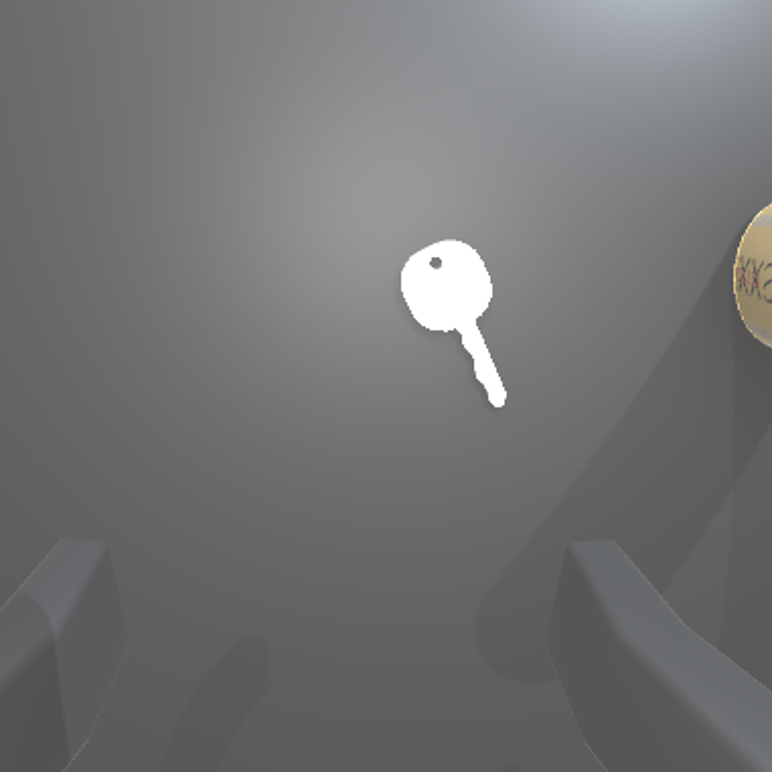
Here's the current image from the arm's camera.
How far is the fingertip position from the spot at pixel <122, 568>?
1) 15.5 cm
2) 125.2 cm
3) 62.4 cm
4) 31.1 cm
1) 15.5 cm
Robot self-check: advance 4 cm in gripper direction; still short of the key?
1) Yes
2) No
1) Yes
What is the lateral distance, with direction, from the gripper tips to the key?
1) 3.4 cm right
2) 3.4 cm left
1) 3.4 cm right
